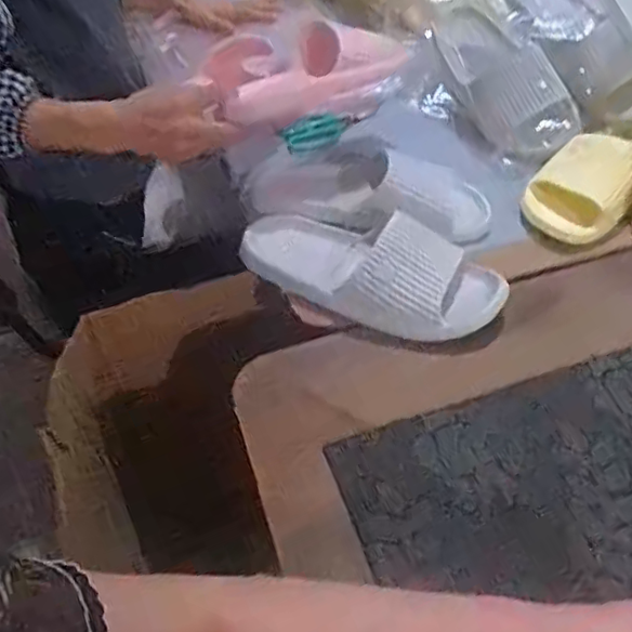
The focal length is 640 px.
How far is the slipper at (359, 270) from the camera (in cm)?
64.9
